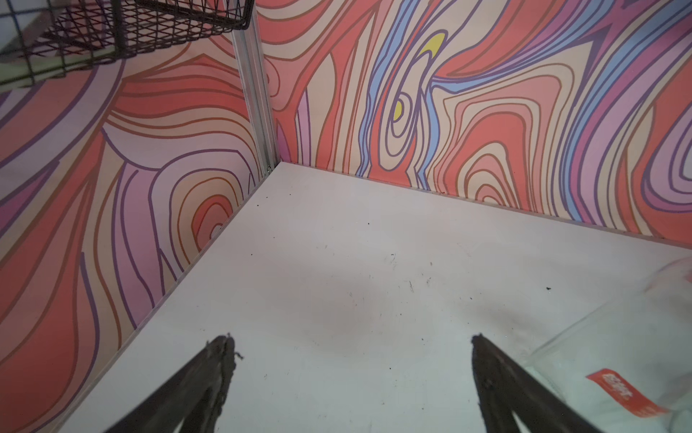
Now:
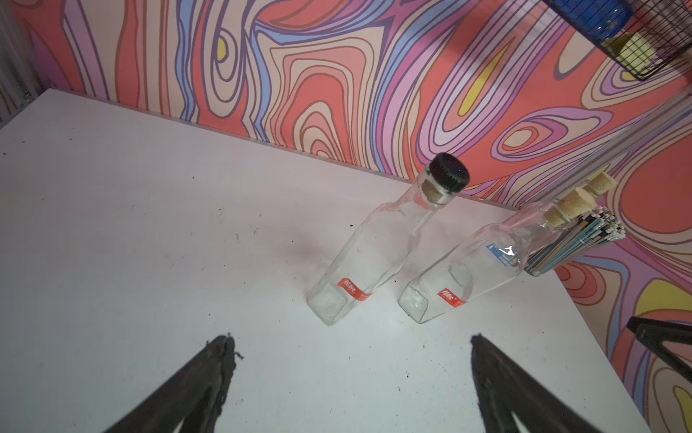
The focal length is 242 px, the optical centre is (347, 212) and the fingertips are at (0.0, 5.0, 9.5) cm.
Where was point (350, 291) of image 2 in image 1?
[616, 394]
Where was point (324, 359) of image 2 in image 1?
out of view
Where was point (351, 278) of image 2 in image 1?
[621, 373]
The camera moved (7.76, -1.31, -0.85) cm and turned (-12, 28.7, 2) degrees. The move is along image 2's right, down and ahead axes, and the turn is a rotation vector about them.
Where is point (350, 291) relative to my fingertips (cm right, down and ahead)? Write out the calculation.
In image 1: (616, 394)
Lens distortion: small
Without the rotation = (616, 394) rotated by (12, -28.7, -2) degrees = (423, 283)
Shift in x = 423 - 350 = 73 px
Pixels from centre = 423 - 347 = 76 px
Depth = (focal length * move right - pixels from centre * move ahead) / shift = (242 * 7.76 - 76 * (-0.85)) / 73 = (1877.92 - (-64.6)) / 73 = 1942.52 / 73 = 26.6 cm
Right of the camera ≈ 0.3 cm
Down from the camera ≈ 8.1 cm
Offset = (right, down, depth) - fingertips = (0.3, 8.1, 26.6) - (0.0, 5.0, 9.5) = (0.3, 3.1, 17.1) cm
Would the fingertips close on that exact spot? no
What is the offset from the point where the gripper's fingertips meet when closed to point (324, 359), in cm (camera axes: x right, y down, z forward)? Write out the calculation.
In image 1: out of view, so can't triangulate
Depth ≈ 31.5 cm
Right of the camera ≈ -3.0 cm
Down from the camera ≈ 17.9 cm
Offset = (right, down, depth) - fingertips = (-3.0, 17.9, 31.5) - (0.0, 5.0, 9.5) = (-3.0, 12.9, 22.0) cm
Would the fingertips close on that exact spot? no
